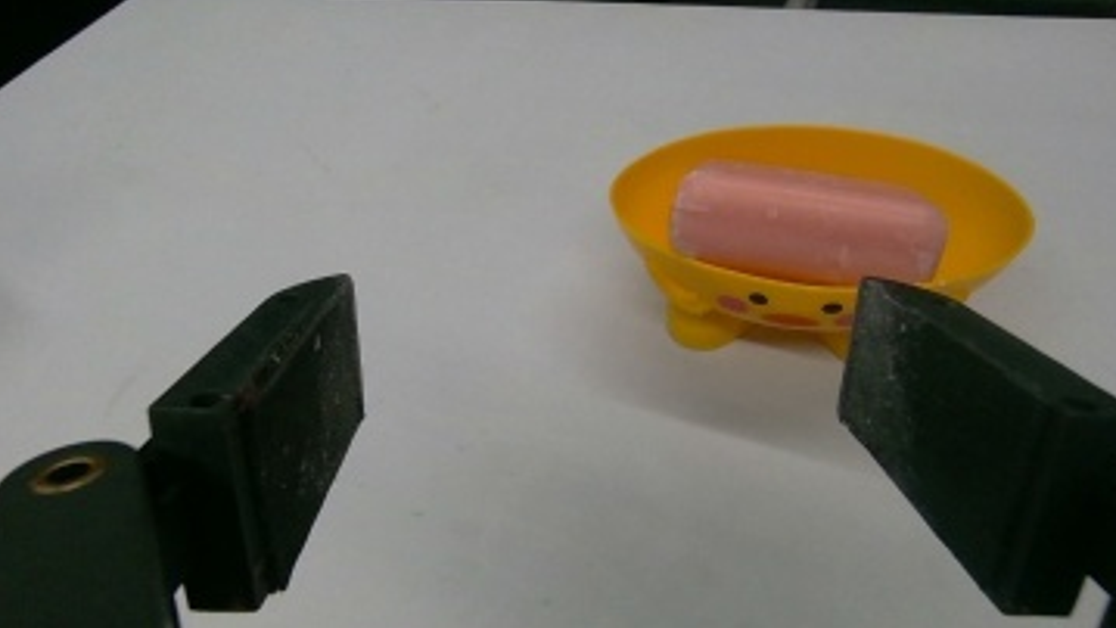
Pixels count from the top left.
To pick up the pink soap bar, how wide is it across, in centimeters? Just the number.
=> 3.2
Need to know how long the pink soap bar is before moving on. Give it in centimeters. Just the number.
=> 7.4
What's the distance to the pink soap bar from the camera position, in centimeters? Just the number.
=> 19.4
